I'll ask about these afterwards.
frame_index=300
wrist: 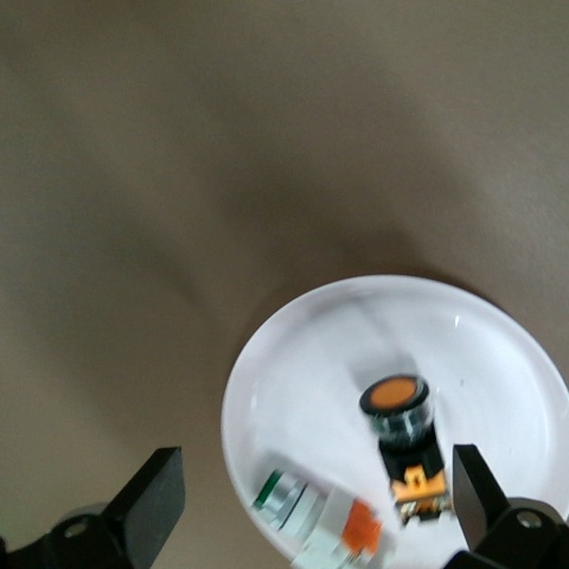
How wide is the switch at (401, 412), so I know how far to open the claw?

2.7cm

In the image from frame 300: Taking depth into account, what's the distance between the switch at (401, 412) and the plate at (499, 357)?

5.8cm

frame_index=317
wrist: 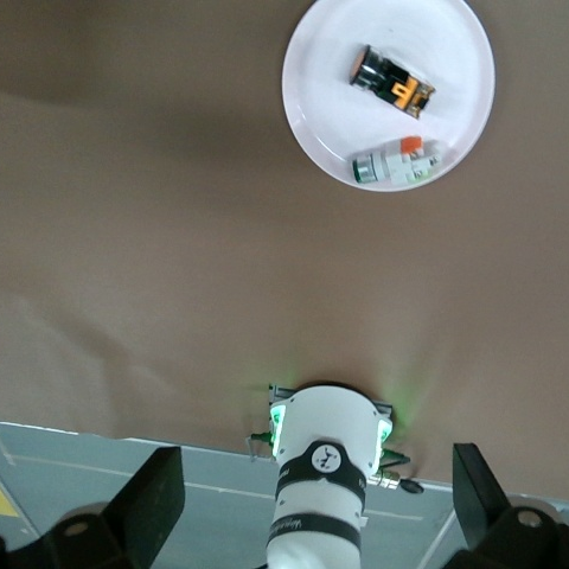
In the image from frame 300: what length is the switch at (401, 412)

6.9cm

